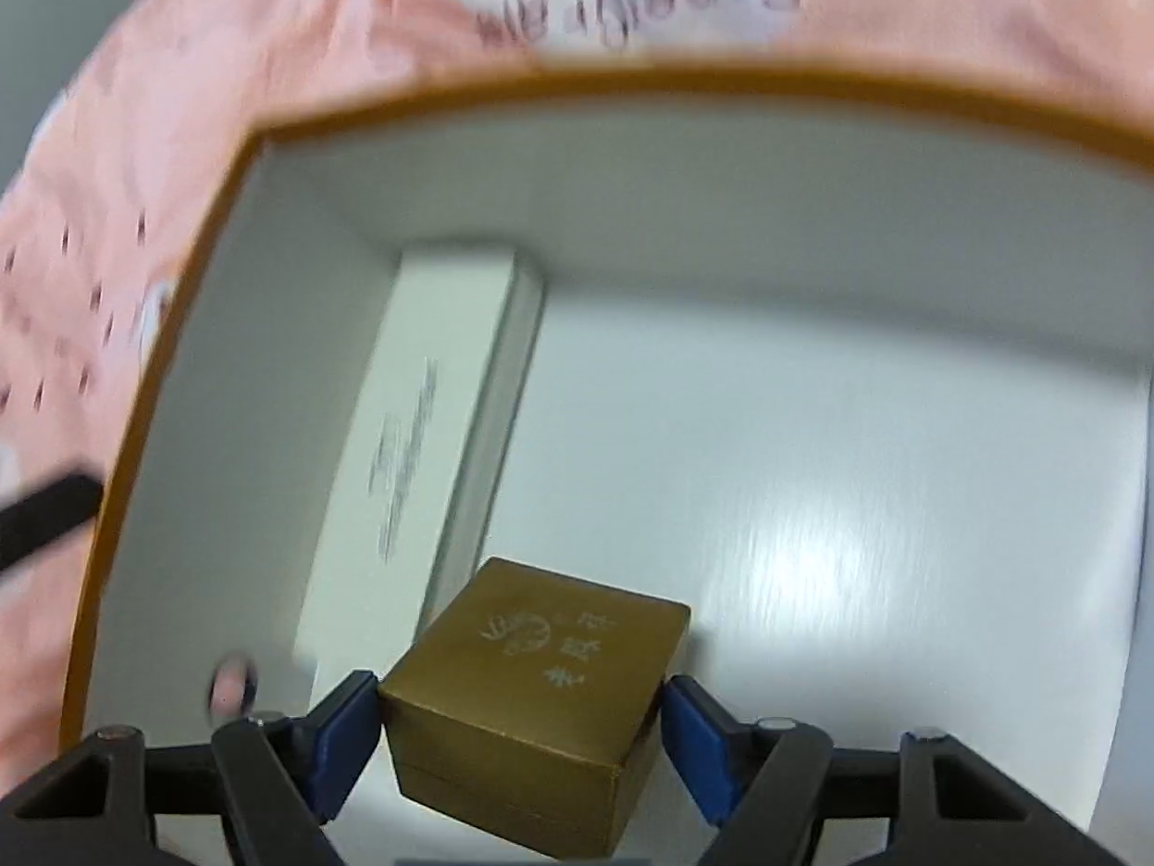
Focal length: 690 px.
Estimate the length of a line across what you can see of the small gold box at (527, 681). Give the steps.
Real size ≈ 5.8 cm
Edge pixels: (486, 832), (557, 573)
Size in the image = √((557 − 486)² + (832 − 573)²) = 269 px
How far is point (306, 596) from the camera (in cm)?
24.0
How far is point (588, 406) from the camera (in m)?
0.232
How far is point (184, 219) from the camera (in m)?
0.305
